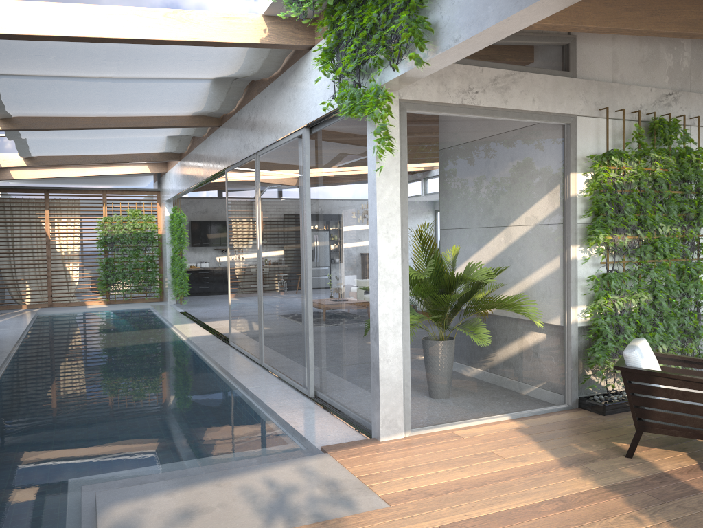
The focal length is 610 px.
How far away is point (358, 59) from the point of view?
4444mm

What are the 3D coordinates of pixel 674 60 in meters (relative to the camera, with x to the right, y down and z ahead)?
(3.17, -1.99, 5.98)

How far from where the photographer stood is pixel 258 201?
25.4 feet

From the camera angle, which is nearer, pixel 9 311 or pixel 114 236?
pixel 9 311

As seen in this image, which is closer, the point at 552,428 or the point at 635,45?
the point at 552,428

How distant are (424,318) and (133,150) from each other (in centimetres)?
928

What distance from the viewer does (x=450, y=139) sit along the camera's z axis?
16.3 feet

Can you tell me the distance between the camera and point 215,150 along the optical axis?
32.7 ft

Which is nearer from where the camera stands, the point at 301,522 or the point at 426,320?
the point at 301,522

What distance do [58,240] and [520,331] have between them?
46.5 ft

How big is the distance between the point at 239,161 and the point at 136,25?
351cm

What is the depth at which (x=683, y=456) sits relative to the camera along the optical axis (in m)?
4.29

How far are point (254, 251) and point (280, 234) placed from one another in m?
1.18

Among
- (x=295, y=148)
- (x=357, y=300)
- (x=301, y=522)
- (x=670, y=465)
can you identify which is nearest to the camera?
(x=301, y=522)

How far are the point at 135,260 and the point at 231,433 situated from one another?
493 inches

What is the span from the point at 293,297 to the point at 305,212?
3.28 ft

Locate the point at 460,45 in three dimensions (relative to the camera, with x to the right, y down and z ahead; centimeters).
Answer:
(65, -130, 361)

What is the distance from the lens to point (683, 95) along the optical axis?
5.99 metres

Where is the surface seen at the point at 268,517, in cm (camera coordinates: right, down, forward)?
(-48, 144, 347)

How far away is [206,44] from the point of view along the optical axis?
5.45 meters

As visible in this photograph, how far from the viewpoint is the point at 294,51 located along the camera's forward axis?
635cm

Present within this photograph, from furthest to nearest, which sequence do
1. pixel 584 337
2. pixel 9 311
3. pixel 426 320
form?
pixel 9 311, pixel 584 337, pixel 426 320

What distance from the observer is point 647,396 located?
14.0 ft
